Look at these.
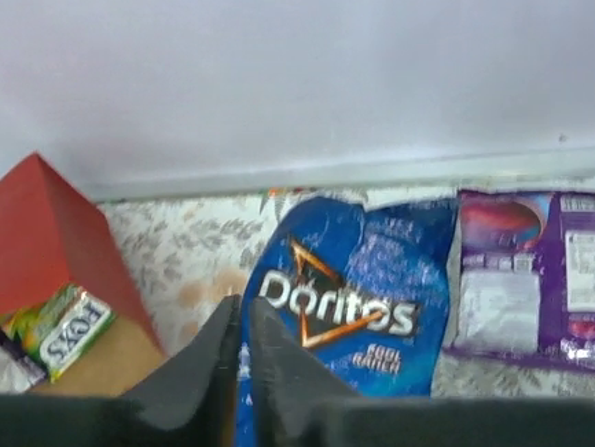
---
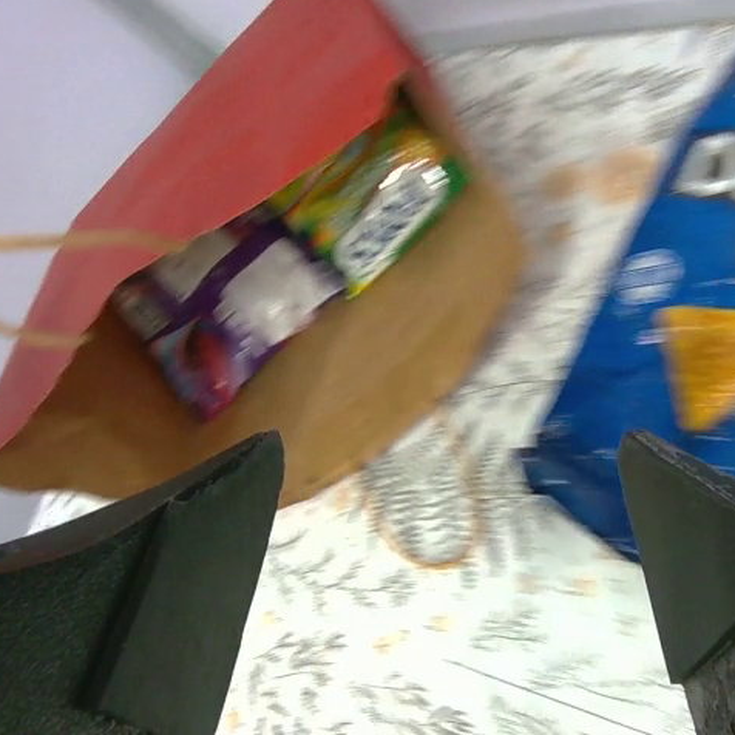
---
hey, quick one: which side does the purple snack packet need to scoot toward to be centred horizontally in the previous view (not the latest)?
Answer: left
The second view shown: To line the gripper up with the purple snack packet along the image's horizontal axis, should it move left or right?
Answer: left
